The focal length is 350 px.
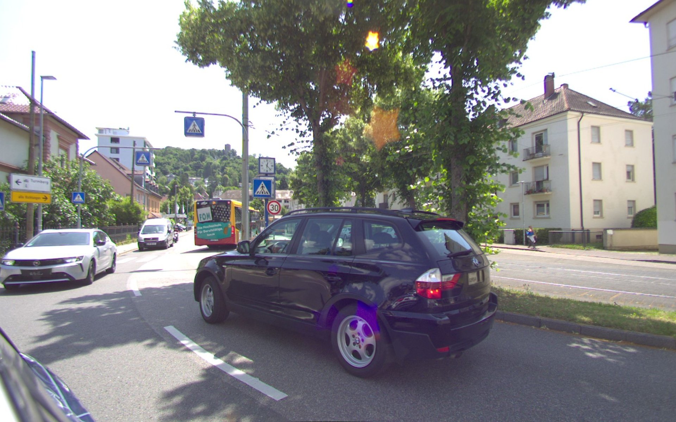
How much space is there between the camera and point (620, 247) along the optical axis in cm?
2246

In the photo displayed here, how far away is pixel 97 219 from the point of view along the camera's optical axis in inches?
901

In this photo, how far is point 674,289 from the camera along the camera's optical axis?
9007 mm

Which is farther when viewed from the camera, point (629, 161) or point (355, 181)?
point (629, 161)

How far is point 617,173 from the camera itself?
1133 inches

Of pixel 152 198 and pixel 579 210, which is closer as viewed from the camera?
pixel 579 210

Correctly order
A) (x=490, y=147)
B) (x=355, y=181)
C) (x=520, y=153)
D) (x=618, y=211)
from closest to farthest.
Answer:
(x=490, y=147) < (x=520, y=153) < (x=355, y=181) < (x=618, y=211)

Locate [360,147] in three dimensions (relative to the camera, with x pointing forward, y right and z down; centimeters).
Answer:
(2731, 219, -471)

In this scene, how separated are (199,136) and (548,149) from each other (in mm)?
27102

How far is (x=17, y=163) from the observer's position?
69.3ft

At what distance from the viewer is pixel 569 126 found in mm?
27219

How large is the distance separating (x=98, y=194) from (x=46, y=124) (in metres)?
5.59

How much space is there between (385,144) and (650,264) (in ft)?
56.3

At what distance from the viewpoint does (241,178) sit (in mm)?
16377

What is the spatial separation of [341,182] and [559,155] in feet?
78.9

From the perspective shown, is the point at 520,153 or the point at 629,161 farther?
the point at 629,161

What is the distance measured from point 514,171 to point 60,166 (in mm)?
29983

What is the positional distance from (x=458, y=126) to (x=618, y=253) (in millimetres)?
18770

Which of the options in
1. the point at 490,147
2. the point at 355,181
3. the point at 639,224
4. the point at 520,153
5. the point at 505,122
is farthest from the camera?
the point at 639,224

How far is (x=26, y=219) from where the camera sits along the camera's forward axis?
62.8ft

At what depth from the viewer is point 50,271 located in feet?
27.9

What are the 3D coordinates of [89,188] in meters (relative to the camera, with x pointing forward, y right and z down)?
(23.32, -16.16, -1.37)

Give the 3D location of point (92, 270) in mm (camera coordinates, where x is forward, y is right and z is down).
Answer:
(9213, -6302, 1558)
